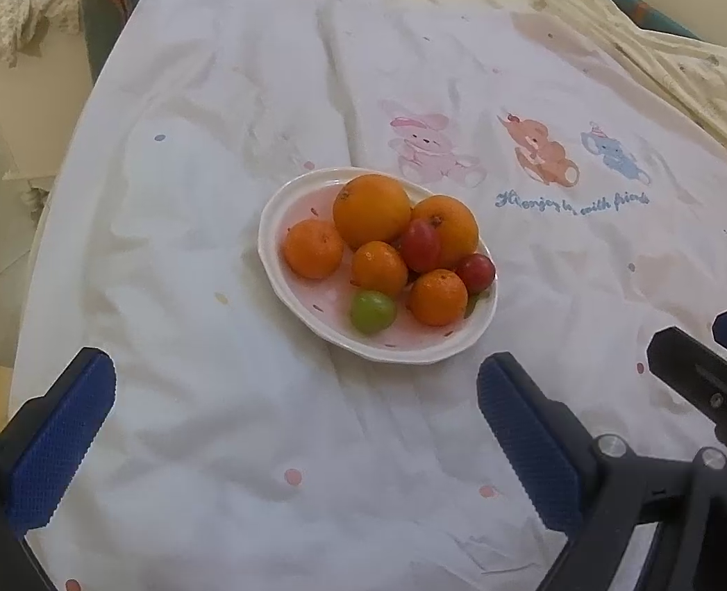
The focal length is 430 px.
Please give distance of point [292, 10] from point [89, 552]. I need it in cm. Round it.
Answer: 72cm
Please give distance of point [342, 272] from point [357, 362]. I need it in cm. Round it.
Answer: 8cm
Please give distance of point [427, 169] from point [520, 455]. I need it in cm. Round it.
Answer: 39cm
